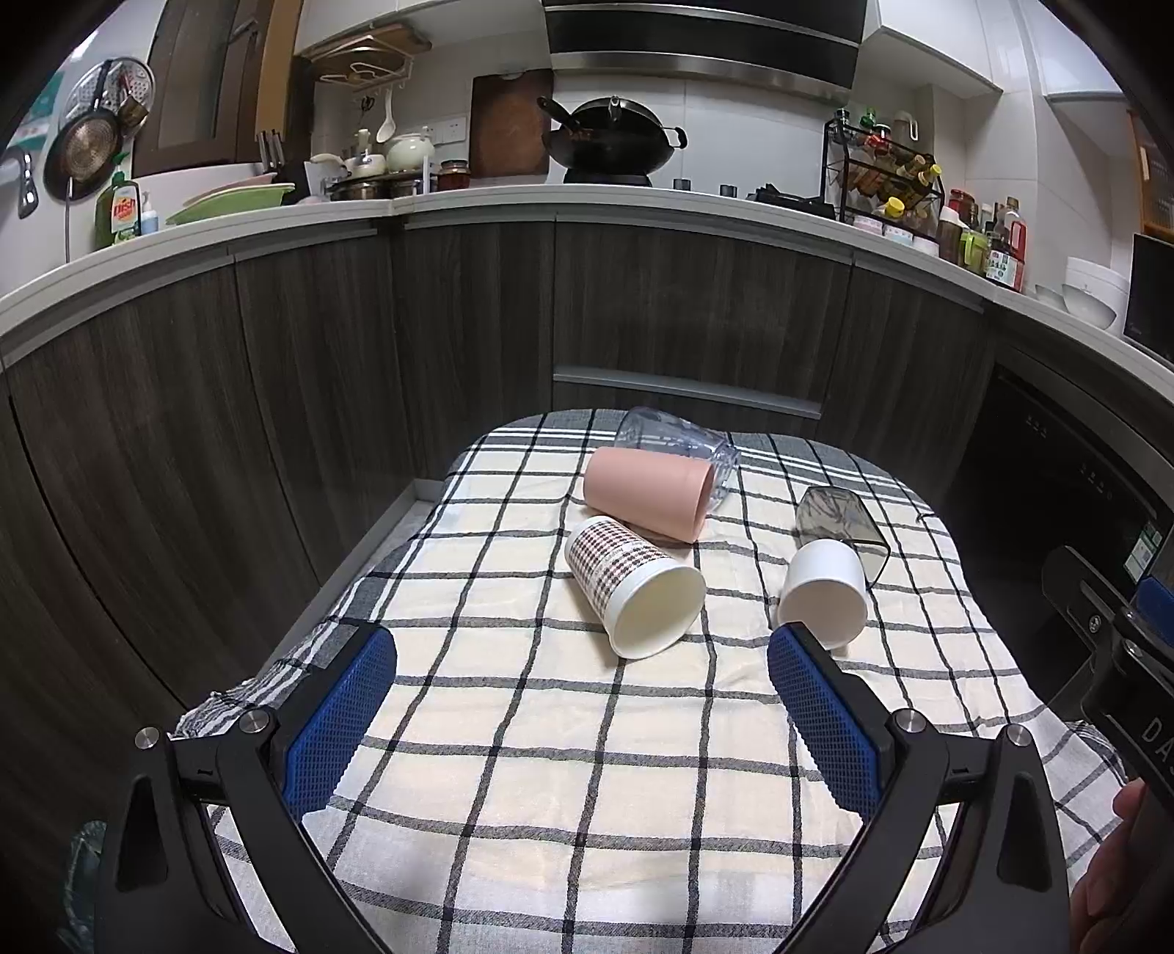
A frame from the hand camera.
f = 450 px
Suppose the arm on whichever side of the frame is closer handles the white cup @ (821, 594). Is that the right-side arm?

yes

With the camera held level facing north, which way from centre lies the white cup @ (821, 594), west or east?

east

